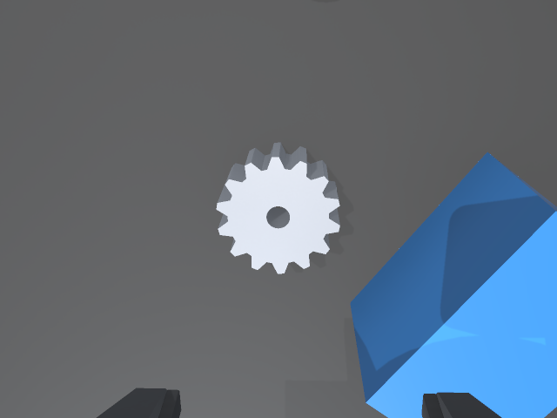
When you look at this picture and think about how far things are from the camera, which would you say is nearer, the gear at (276,225) or the block at (493,304)? Answer in a sentence. -> Pretty sure it's the block.
Quick one: depth of the spot at pixel (149,279) (m)? Answer in a sentence. -> It's about 0.231 m away.
the depth at the spot at pixel (190,98) (m)? Tell me briefly. -> Looks like 0.206 m.
Length of the straight line joining the gear at (276,225) and the block at (493,304) (m)? Tell me briefly. -> Around 0.075 m, point to point.
Quick one: depth of the spot at pixel (18,286) (m)? Answer in a sentence. -> I'd estimate 0.235 m.
Is the spot at pixel (161,221) nearer than 0.5 m to the camera or not? Yes or no? -> Yes
Let me know the depth of the spot at pixel (157,285). [m] Tell me briefly. -> Close to 0.232 m.
the depth at the spot at pixel (159,61) (m)? Answer in a sentence. -> Its depth is about 0.202 m.
